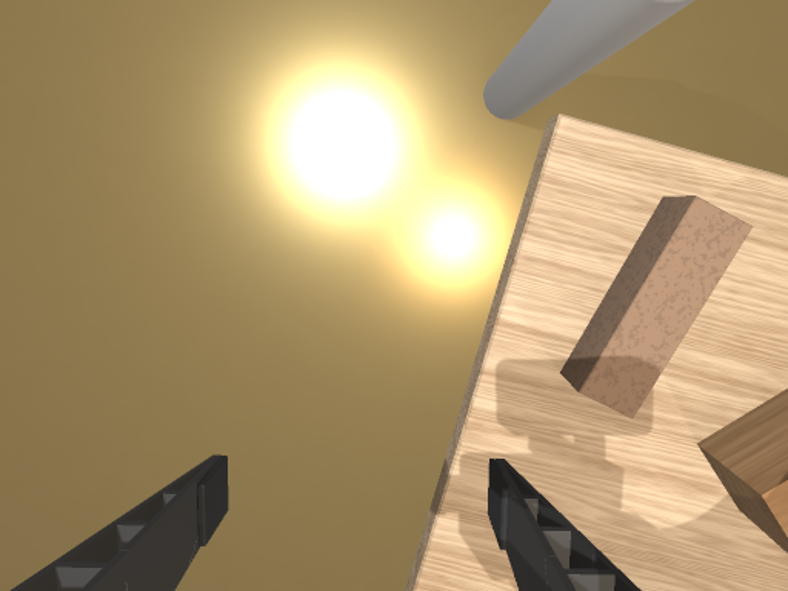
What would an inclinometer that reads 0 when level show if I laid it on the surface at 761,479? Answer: 90°
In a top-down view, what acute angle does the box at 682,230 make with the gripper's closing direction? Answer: 64°
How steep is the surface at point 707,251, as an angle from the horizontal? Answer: 0°
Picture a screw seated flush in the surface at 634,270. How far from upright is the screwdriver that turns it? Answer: 90°
